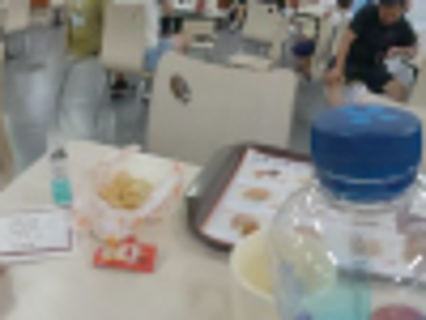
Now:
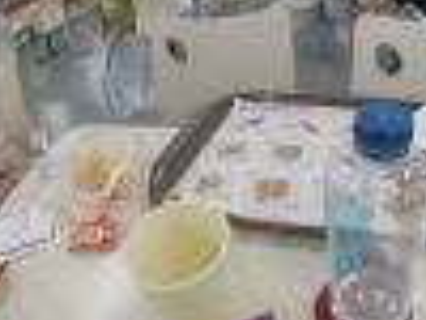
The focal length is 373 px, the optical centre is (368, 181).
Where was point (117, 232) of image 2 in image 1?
[155, 254]
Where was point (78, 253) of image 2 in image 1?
[106, 269]
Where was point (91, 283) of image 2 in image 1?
[130, 302]
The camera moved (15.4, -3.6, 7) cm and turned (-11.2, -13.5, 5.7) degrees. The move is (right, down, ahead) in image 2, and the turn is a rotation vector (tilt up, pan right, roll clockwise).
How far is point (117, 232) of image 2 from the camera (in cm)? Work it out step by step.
In image 1: (155, 254)
Lens distortion: too large to triangulate
Estimated depth: about 37.3 cm
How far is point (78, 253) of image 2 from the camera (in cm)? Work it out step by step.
In image 1: (106, 269)
Lens distortion: too large to triangulate
Estimated depth: about 34.6 cm
